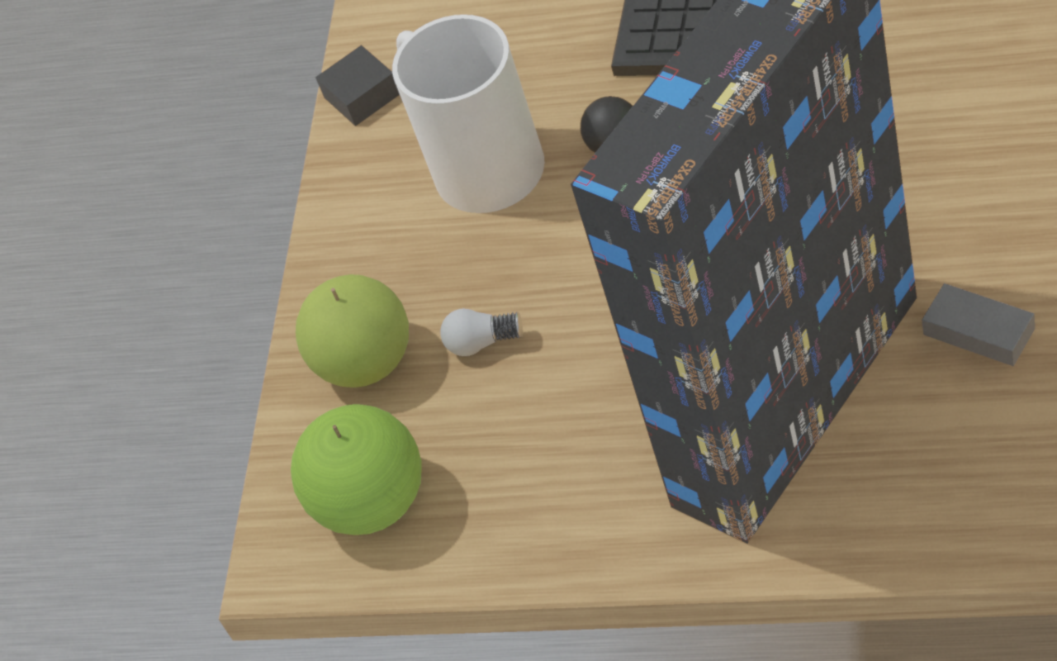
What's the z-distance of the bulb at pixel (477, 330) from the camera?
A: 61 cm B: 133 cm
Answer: B
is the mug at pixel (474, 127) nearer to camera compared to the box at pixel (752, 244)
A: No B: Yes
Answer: A
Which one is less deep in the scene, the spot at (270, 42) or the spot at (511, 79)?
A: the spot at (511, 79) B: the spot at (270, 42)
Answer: A
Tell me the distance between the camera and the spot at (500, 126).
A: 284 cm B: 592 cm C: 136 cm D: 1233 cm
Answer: C
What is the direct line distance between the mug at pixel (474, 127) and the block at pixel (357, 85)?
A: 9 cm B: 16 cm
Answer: B
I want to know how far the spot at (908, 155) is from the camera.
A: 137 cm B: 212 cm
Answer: A
